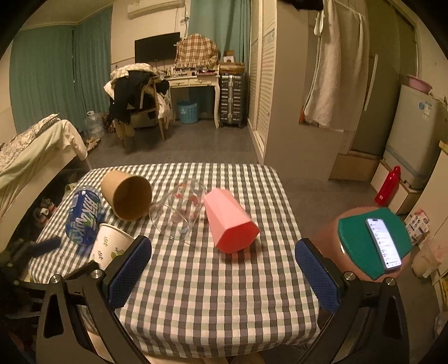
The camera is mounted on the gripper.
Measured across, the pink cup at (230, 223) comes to 5.7 centimeters.
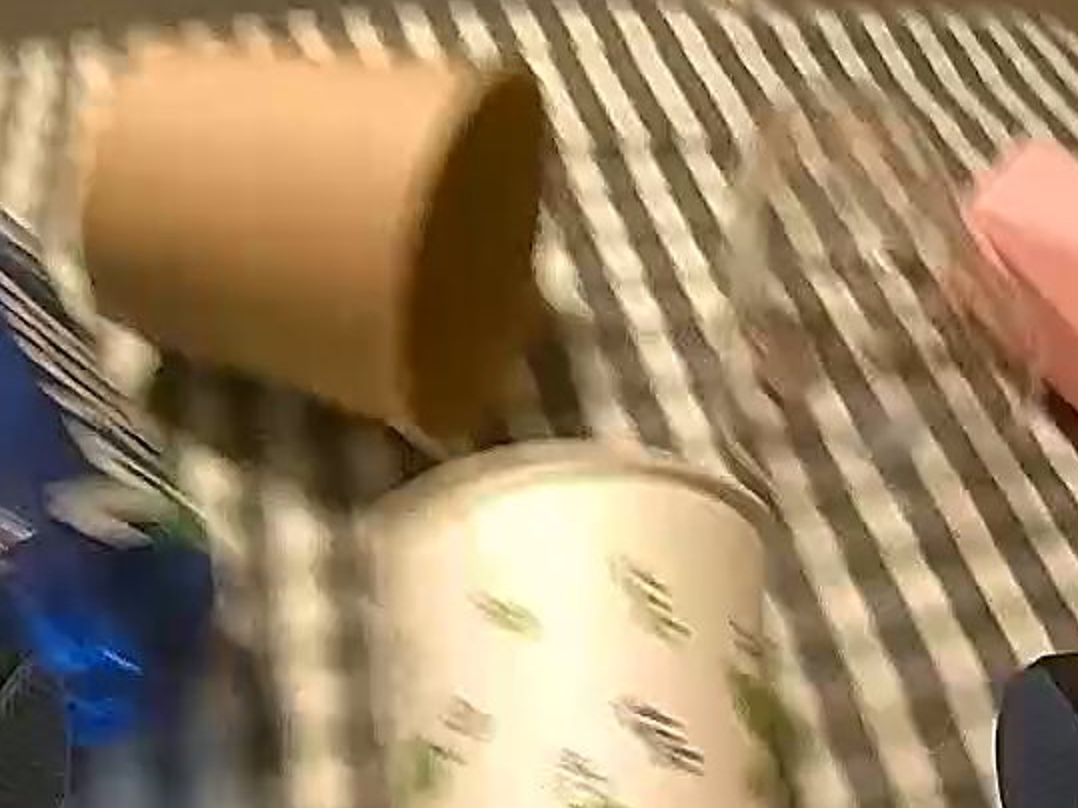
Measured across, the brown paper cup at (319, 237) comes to 7.3 centimeters.
